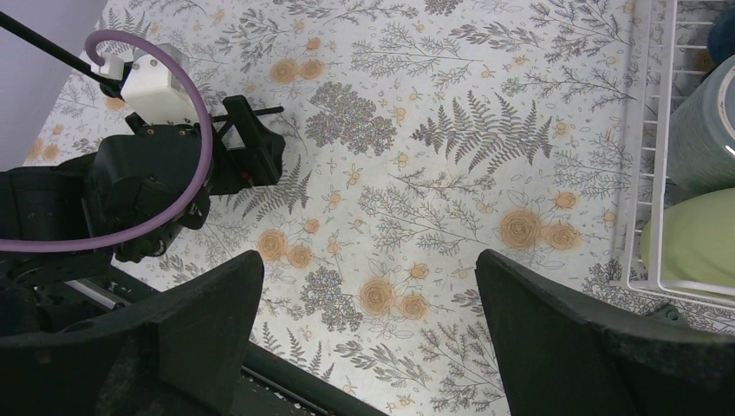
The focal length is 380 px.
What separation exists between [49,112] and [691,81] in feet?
3.081

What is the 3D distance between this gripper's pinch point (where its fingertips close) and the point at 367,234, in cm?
29.0

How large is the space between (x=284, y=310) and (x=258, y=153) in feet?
0.612

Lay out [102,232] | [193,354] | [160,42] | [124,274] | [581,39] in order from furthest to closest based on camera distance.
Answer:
[160,42]
[124,274]
[581,39]
[102,232]
[193,354]

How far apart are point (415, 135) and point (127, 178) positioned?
30.3 cm

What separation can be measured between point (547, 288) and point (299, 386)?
391mm

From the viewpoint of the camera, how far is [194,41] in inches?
22.12

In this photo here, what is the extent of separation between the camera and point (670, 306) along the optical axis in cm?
34.7

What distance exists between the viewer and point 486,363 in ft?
1.254

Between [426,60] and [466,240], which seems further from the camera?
[426,60]

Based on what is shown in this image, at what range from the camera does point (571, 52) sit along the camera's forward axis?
1.395ft

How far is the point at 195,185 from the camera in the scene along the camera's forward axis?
0.269 m

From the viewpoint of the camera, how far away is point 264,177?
0.405 meters

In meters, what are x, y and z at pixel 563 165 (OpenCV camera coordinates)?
(0.208, -0.051, 0.403)

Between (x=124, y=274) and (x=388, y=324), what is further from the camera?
(x=124, y=274)

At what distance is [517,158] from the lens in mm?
416

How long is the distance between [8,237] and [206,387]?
243 millimetres

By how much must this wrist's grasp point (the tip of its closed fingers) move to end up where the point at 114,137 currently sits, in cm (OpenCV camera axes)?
(-17.4, -6.9, 10.4)

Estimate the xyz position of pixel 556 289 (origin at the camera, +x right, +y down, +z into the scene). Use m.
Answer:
(0.049, 0.021, 0.099)

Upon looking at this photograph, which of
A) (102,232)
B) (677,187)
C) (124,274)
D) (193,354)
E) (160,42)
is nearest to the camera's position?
(193,354)

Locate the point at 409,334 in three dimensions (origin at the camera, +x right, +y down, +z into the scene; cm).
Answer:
(4.2, 13.3, 40.6)

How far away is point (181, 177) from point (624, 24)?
1.591 feet

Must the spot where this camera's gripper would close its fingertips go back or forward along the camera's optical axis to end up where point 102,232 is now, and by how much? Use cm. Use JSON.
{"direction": "forward", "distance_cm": 12.5}

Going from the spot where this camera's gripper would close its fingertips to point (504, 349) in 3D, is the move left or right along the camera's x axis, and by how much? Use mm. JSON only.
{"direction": "right", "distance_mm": 43}

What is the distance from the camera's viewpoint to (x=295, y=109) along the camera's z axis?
0.495 metres

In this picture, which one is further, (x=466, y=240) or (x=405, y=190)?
(x=405, y=190)

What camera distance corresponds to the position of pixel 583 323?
7.6 centimetres
